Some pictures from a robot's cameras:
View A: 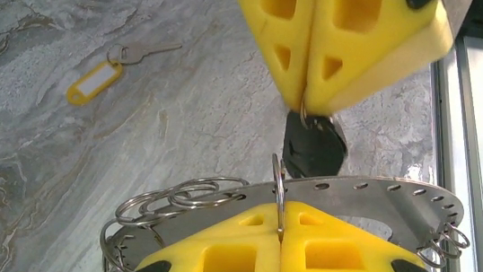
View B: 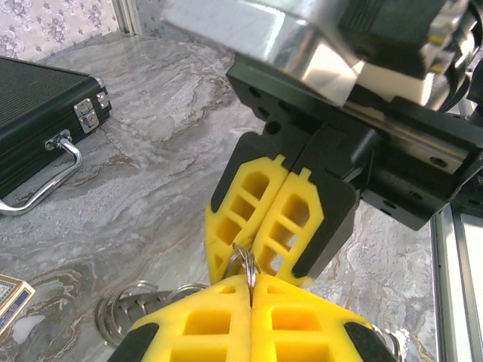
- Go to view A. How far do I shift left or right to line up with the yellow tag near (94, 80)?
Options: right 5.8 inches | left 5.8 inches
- left 5.8 inches
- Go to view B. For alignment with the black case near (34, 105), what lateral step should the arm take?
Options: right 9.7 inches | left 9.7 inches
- left 9.7 inches
